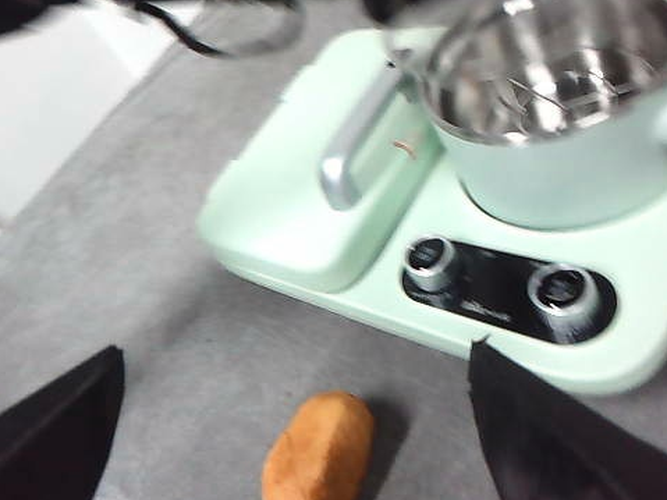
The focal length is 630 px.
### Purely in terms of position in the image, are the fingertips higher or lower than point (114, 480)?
Higher

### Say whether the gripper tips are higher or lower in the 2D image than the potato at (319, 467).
Higher

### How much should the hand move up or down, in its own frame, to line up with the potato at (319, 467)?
203mm down

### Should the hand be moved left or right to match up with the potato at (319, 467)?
right

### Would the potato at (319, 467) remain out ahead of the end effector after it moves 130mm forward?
Yes

